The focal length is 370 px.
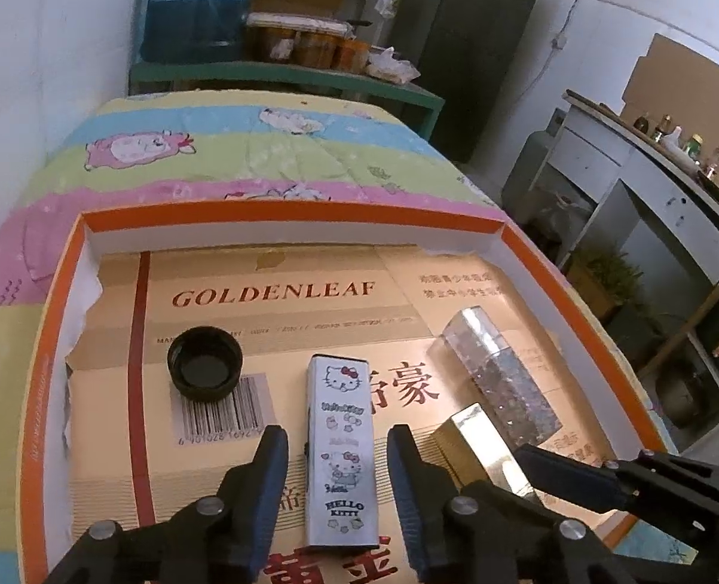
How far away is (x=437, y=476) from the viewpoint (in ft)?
0.285

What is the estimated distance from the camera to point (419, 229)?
25.7 centimetres

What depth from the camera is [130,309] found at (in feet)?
0.514

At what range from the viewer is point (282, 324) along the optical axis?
176mm

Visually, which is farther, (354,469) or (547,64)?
(547,64)

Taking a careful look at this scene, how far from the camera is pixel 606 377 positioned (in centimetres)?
19.7

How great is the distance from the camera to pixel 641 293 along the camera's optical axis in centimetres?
107.2

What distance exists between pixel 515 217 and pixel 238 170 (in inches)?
57.40

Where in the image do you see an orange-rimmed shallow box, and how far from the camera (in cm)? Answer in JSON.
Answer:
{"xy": [46, 401], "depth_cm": 9.3}

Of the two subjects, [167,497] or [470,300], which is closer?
[167,497]

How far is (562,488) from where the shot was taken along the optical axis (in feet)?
0.414

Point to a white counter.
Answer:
(643,174)

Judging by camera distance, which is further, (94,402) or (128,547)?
(94,402)

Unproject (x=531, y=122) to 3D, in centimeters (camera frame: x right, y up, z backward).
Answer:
(101.9, 103.9, -185.6)

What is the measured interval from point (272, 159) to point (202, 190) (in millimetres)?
95

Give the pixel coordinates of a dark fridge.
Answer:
(464, 25)

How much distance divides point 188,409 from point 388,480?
3.32 inches

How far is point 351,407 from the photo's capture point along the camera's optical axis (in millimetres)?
137

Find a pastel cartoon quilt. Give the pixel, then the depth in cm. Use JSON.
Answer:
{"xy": [225, 162], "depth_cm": 30.2}

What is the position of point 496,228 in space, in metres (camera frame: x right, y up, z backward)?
(0.111, 0.054, -0.282)

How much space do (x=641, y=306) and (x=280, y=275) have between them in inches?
51.85

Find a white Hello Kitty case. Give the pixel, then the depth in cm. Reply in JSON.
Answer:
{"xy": [342, 461], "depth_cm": 12.0}

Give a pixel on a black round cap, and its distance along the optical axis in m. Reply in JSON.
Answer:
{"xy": [205, 364], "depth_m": 0.136}
